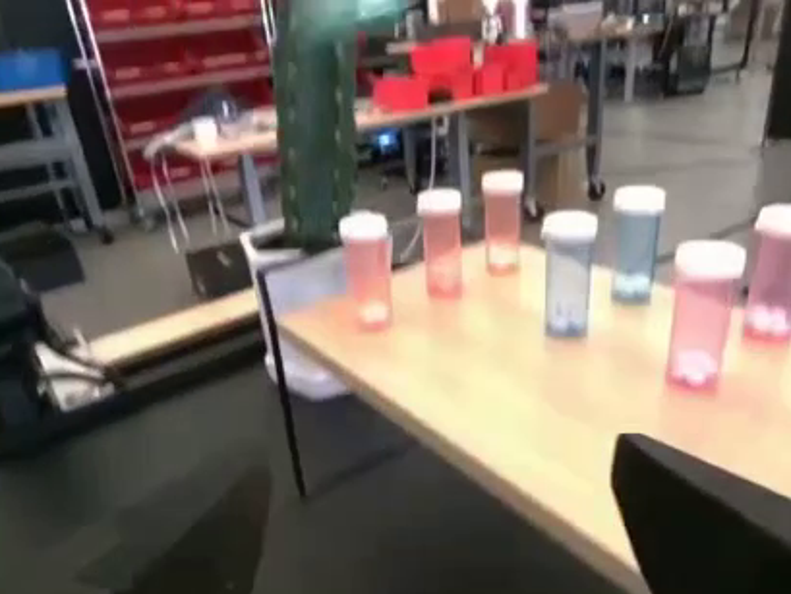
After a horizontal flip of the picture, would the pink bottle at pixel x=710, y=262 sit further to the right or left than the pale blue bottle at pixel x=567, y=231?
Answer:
left
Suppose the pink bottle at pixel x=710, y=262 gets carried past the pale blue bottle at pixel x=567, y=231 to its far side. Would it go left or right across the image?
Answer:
left
